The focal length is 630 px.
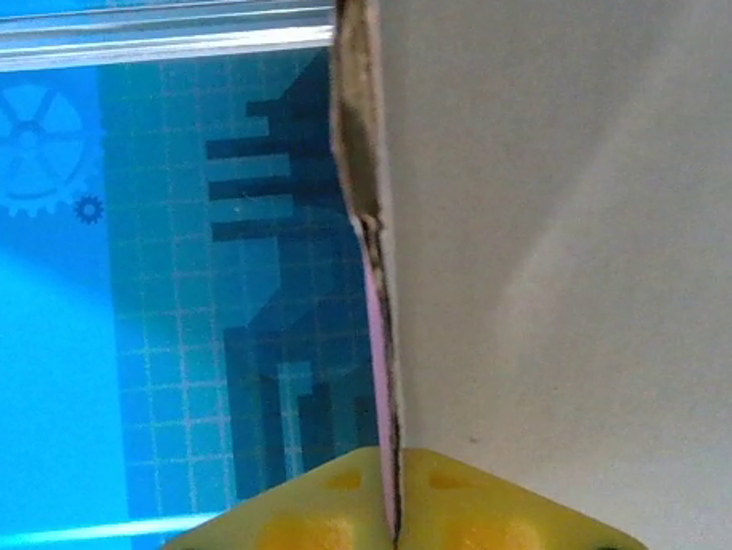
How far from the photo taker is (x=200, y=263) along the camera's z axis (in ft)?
2.131

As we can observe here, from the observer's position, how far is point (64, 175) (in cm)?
65.0

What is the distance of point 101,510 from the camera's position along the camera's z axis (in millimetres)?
649

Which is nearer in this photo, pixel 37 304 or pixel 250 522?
pixel 250 522

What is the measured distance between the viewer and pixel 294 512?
0.242 feet

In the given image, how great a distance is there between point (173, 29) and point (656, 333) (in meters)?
0.602

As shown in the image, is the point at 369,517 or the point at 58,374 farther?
the point at 58,374

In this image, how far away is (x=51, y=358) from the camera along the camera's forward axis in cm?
65.0

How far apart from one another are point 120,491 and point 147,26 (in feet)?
1.539

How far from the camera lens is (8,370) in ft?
2.131

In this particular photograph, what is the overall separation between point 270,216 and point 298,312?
0.337 feet

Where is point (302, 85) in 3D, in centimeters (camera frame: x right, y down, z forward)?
(-6.6, -19.8, 64.9)

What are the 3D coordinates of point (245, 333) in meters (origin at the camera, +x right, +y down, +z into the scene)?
(-0.123, 0.059, 0.649)

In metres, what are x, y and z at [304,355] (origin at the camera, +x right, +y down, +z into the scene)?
(-0.063, 0.082, 0.649)

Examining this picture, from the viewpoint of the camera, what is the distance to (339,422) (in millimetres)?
650

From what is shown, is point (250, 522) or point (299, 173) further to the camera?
point (299, 173)

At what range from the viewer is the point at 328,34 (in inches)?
24.58

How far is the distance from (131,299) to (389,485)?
2.038 feet

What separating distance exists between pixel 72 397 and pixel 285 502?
650mm

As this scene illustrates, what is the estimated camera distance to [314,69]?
0.649m

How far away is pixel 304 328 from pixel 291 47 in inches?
11.45
